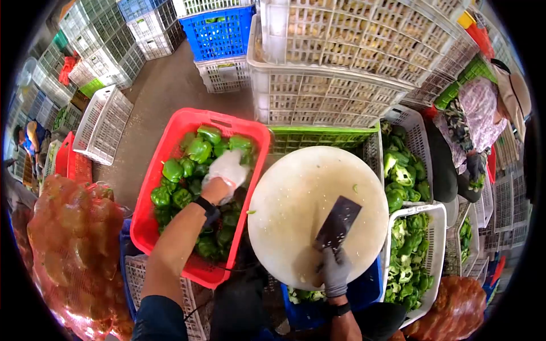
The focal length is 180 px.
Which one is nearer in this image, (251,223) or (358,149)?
(251,223)

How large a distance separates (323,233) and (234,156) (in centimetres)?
33.2

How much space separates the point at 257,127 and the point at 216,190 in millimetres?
283

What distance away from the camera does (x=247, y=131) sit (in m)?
0.659

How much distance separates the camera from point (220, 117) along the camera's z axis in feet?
2.051

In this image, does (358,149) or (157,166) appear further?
(358,149)

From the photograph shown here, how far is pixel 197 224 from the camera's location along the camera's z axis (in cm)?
33.1

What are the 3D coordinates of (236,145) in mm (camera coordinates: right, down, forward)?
(-132, -53, 656)

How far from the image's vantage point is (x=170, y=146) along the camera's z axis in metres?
0.659

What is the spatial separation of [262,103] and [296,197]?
302 mm

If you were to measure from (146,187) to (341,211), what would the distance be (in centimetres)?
67.7

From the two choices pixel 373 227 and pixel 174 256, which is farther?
pixel 373 227

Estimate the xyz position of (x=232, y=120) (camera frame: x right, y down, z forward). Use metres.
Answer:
(-0.146, -0.146, 0.631)

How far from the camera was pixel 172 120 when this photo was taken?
628 mm

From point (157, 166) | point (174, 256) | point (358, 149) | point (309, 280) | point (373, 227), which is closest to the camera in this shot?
point (174, 256)

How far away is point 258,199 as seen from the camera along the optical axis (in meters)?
0.517

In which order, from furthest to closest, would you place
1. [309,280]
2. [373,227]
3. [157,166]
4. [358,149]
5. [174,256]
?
1. [358,149]
2. [157,166]
3. [373,227]
4. [309,280]
5. [174,256]

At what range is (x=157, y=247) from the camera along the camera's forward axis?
24.1cm

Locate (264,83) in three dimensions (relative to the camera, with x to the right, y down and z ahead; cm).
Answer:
(-1.9, -19.8, 42.4)

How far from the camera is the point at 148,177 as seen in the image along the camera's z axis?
0.544 metres

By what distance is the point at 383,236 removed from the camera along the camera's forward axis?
1.526 ft

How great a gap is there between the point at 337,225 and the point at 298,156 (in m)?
0.246

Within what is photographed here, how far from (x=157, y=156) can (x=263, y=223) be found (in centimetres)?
48.0
